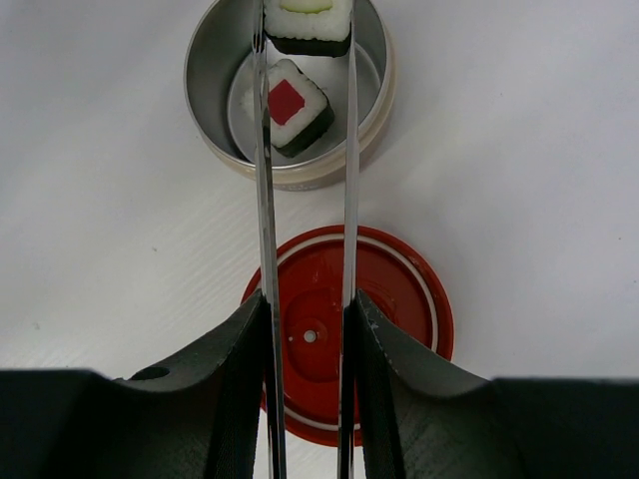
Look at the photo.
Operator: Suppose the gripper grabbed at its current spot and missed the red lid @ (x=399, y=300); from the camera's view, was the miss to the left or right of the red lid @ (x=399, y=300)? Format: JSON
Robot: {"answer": "left"}
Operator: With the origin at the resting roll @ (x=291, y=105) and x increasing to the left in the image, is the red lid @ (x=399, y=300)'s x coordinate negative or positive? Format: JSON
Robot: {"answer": "negative"}
